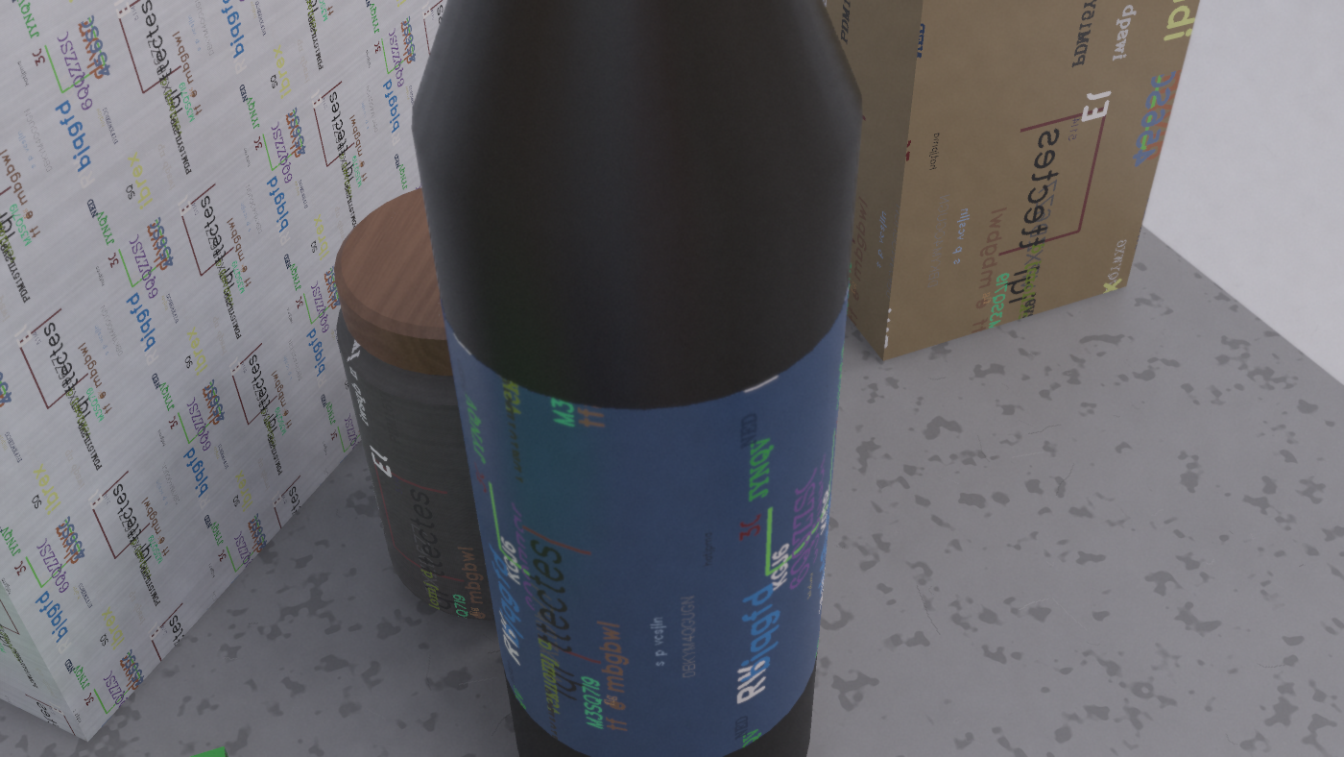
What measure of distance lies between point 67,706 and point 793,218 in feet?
0.792

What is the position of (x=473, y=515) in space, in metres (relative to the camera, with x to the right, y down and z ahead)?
(-0.050, 0.034, 0.353)

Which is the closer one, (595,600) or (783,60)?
(783,60)

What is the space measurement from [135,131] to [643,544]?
0.155 meters

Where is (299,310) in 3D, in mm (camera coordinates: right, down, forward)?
(-104, -19, 392)

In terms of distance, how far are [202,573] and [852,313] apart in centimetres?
22.3

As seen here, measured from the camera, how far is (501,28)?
0.679 feet

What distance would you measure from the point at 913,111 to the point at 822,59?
187 millimetres

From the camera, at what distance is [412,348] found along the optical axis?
0.320 m

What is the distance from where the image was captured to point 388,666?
379mm

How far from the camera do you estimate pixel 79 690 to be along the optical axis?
1.161ft

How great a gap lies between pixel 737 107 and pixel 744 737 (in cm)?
15.8

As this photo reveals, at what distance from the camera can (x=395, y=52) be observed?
39.7cm

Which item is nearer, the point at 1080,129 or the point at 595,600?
the point at 595,600

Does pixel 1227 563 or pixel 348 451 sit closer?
pixel 1227 563

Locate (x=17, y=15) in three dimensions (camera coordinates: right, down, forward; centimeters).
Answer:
(-12.9, -7.2, 27.8)

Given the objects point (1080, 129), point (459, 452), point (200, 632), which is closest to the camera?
point (459, 452)

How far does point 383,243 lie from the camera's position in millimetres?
340

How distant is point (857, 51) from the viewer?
41.9cm

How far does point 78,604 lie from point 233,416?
0.207 ft

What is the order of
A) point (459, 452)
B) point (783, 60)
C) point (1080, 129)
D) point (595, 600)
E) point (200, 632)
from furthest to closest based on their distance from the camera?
point (1080, 129)
point (200, 632)
point (459, 452)
point (595, 600)
point (783, 60)

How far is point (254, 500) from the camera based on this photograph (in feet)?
1.309

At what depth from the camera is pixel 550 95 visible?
0.674 ft
